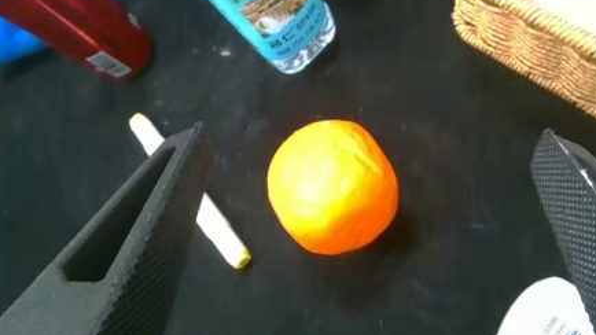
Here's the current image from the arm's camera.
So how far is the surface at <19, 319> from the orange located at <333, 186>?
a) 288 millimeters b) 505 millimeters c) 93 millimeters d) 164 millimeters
d
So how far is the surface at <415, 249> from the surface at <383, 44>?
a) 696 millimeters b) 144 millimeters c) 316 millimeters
b
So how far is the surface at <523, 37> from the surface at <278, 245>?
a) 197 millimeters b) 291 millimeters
a
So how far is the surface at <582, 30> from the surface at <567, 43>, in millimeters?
8 millimeters
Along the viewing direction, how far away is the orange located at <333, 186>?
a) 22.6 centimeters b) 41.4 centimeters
a
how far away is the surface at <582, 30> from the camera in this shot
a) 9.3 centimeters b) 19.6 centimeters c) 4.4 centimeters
b
